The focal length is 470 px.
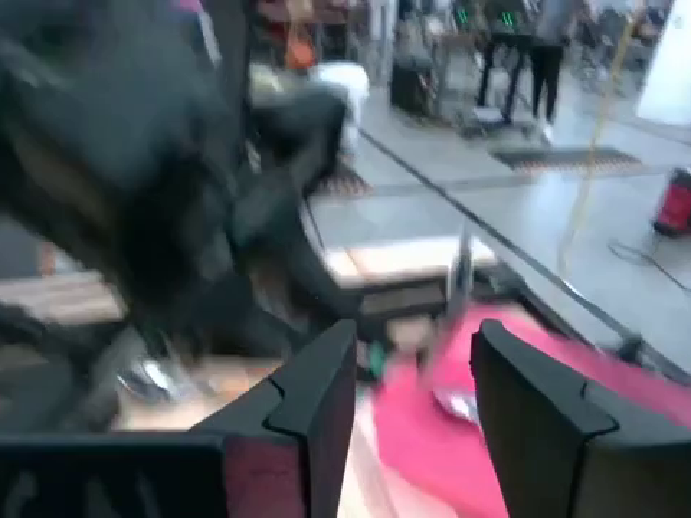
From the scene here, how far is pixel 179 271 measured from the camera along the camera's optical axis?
17.5 cm

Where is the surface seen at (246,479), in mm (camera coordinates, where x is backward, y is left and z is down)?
(-41, 9, 19)

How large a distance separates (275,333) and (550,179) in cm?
378.5

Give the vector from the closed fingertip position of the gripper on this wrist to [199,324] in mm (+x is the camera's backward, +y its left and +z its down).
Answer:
(-59, 68, 4)

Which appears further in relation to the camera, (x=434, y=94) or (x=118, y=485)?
(x=434, y=94)

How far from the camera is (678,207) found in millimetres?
2734

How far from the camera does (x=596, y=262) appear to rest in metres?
2.489

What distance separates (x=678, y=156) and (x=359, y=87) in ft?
10.112

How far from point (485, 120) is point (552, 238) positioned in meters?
1.986

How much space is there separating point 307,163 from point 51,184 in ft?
0.349

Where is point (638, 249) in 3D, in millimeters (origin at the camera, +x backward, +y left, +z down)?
(-2644, -1726, -55)

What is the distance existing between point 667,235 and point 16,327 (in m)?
3.355

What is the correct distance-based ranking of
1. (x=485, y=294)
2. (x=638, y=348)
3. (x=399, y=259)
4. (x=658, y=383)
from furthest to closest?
(x=399, y=259) → (x=485, y=294) → (x=638, y=348) → (x=658, y=383)

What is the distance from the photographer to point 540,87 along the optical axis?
4.152 m

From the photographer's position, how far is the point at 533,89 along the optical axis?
4.193m

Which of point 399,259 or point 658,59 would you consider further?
point 658,59

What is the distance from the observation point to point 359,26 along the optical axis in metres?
4.948

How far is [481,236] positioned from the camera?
268.8cm

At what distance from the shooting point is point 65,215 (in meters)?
0.169

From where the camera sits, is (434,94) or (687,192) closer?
(687,192)

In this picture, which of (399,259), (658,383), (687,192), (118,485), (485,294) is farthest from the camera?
(687,192)

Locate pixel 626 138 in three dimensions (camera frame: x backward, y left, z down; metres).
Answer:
(-4.506, -2.819, -1.204)

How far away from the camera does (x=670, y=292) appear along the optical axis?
2265 mm

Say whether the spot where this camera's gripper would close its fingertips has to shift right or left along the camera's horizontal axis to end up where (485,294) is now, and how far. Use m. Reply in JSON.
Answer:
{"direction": "right", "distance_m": 0.164}

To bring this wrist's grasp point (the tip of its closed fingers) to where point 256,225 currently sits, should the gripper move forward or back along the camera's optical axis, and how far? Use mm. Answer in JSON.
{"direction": "forward", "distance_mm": 73}

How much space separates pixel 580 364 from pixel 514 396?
1.361 feet

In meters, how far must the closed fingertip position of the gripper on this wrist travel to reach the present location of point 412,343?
0.429
